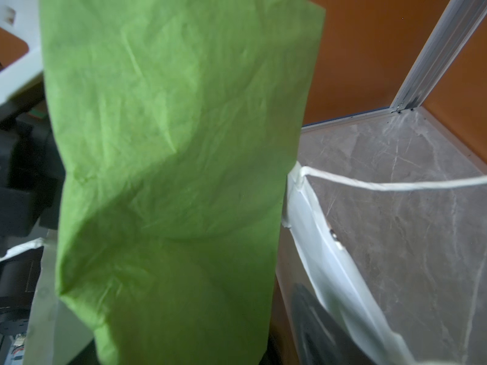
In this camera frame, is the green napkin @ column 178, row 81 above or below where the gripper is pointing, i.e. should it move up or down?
up
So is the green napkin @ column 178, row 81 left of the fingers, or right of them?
left
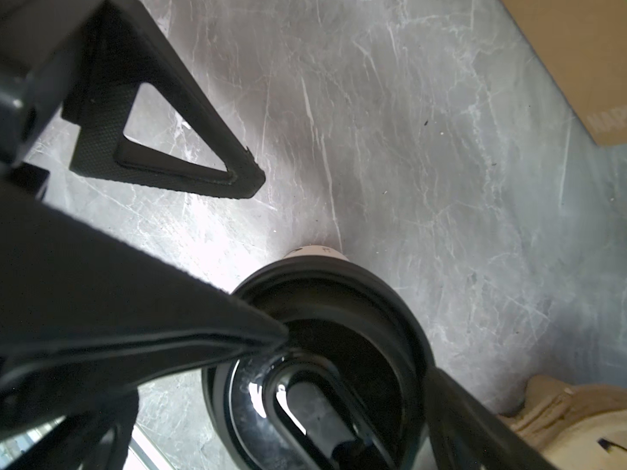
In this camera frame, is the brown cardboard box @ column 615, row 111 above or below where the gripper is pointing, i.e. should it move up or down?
up
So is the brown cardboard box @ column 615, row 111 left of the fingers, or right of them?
right
